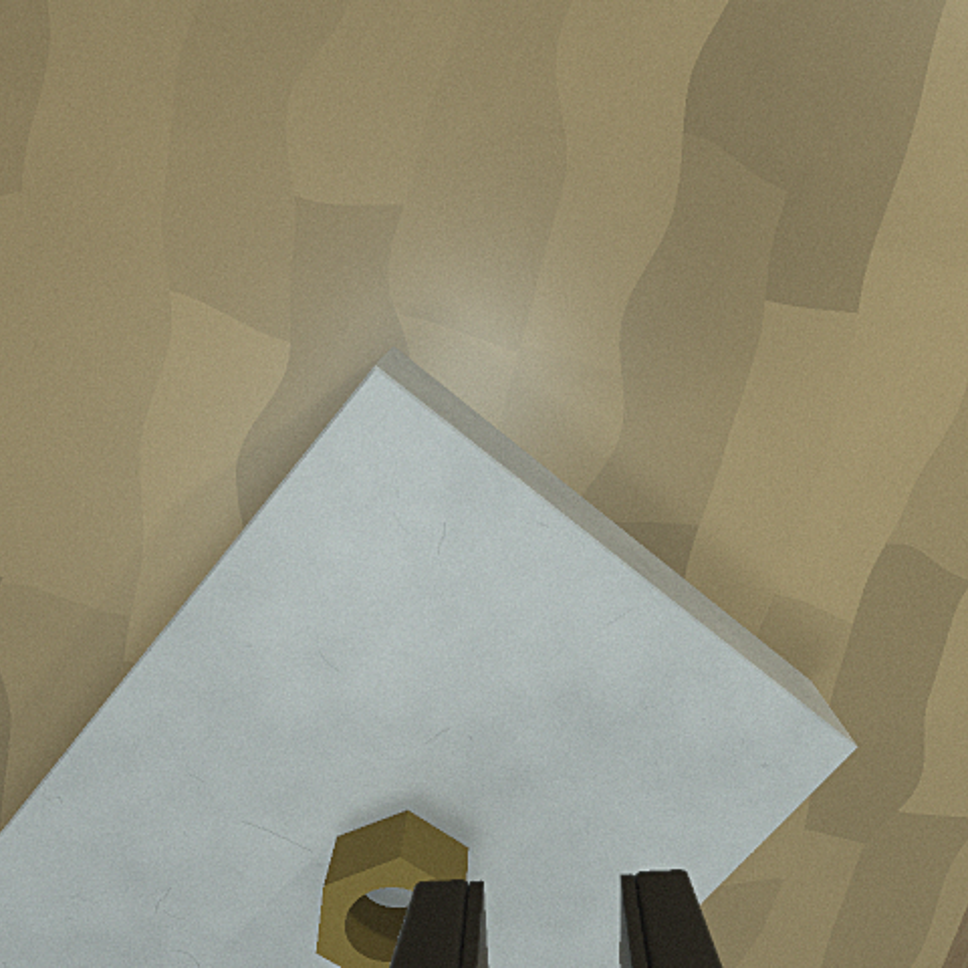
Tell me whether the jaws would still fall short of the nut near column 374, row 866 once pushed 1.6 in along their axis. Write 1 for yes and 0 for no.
1
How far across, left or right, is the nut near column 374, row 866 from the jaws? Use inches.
1.8 in to the left
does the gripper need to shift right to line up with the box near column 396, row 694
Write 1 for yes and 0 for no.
0
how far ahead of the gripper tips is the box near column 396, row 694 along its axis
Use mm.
around 115 mm
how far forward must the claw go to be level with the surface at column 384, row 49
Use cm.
around 16.1 cm
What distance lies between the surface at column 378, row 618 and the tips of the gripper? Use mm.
around 124 mm
